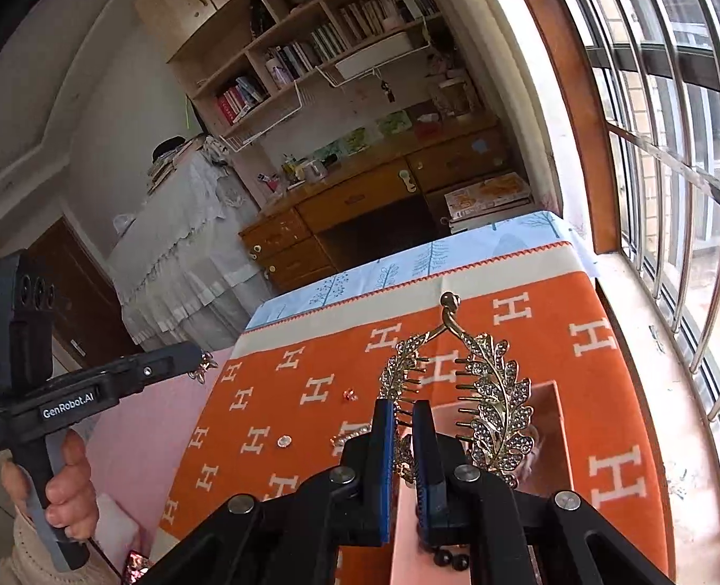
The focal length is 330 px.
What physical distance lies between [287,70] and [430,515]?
5.428 ft

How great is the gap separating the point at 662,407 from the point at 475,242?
508mm

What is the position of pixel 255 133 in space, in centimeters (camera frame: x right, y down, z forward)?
(-57.5, -85.9, 154.1)

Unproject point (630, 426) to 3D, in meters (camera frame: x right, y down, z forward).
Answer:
(0.220, 0.104, 0.180)

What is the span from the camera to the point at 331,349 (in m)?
0.482

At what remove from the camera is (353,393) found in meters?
0.387

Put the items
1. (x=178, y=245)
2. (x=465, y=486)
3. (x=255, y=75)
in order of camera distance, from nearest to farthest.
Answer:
(x=465, y=486) → (x=255, y=75) → (x=178, y=245)

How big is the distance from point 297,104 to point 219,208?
2.039 feet

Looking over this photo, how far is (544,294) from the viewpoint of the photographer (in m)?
0.345

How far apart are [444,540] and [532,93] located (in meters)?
0.670

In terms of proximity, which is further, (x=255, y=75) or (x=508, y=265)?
(x=255, y=75)

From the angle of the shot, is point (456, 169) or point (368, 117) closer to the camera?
point (456, 169)

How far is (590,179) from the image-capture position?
666mm

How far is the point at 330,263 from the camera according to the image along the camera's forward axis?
1.456 m

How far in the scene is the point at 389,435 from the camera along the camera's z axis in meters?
0.092

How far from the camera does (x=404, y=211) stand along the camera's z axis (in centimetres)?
129.5

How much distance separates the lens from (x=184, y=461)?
1.538 feet
